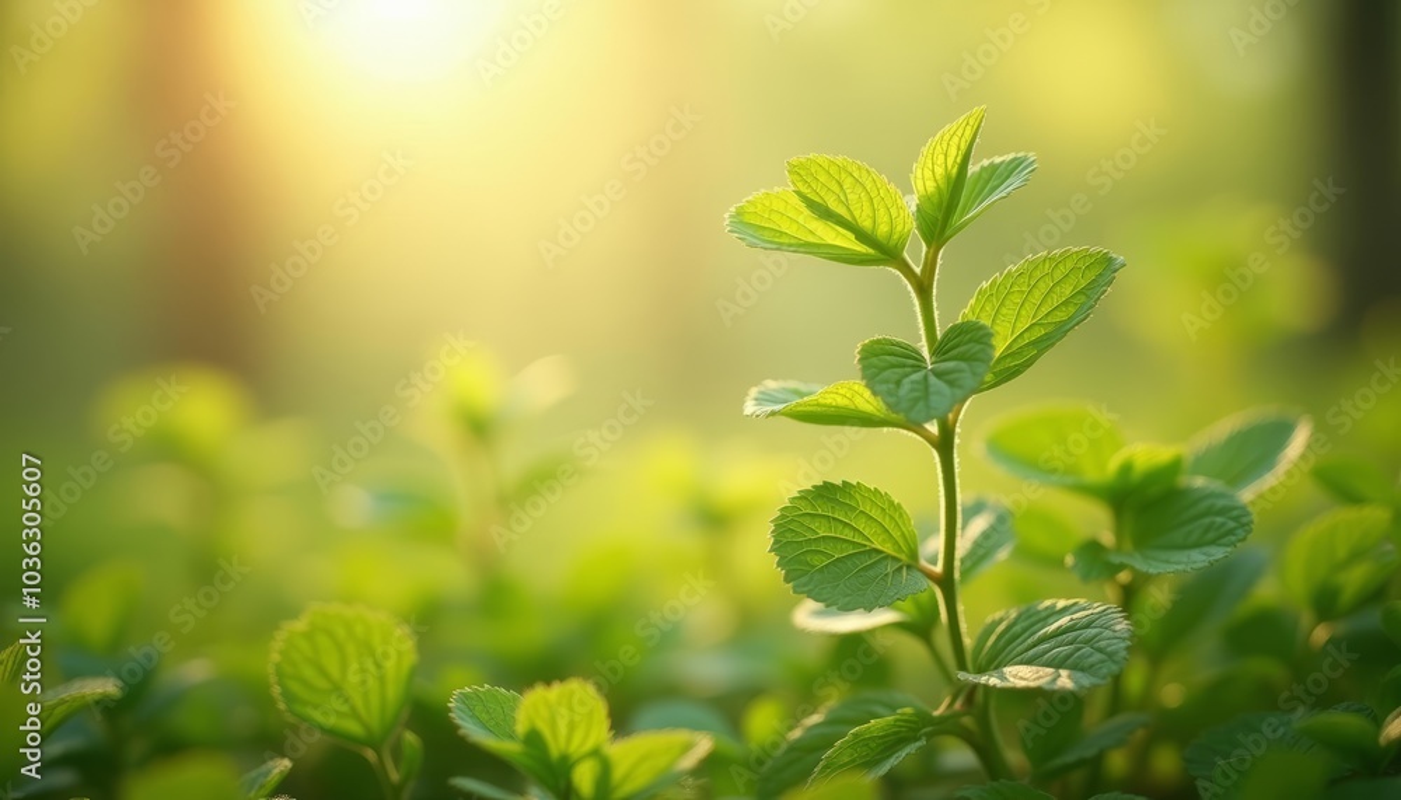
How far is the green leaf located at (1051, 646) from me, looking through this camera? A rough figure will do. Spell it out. Twenty-four centimetres.
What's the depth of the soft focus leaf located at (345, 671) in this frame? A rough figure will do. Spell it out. Twenty-seven centimetres.
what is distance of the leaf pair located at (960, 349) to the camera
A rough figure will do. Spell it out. Twenty-three centimetres.
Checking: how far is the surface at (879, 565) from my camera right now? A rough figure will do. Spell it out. Twenty-five centimetres.
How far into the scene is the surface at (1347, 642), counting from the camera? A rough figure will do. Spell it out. Thirty centimetres.
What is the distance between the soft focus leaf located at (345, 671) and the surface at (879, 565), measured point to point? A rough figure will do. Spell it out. Twelve centimetres.
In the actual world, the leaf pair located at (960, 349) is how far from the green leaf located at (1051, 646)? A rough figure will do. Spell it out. Six centimetres.
